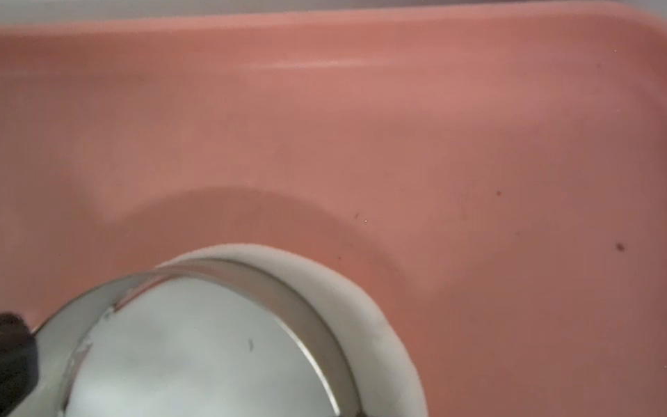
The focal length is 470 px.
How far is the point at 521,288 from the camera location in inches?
4.27

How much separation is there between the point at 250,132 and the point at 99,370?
0.07 meters

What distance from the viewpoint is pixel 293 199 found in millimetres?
117

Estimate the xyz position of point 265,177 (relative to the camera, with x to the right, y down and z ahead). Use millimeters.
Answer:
(-17, -8, 118)

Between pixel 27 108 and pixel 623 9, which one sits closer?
pixel 623 9

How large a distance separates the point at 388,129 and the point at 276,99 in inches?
1.15

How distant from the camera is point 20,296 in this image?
12.9cm

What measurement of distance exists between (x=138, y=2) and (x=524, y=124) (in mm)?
104

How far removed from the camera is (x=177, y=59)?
12.1 centimetres

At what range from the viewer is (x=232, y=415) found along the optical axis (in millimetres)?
113

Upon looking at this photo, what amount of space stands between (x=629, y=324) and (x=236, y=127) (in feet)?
0.33

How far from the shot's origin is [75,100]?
0.13 meters

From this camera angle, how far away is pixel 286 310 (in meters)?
0.11

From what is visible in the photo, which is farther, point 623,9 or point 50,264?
point 50,264

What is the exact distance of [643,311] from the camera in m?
0.10

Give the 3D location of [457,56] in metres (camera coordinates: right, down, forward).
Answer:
(0.030, -0.035, 0.111)

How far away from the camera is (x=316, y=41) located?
4.49 inches

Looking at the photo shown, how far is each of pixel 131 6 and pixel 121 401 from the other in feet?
0.31

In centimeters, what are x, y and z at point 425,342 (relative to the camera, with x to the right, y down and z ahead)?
(2.1, 2.8, 11.0)

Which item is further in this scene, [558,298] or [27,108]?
[27,108]
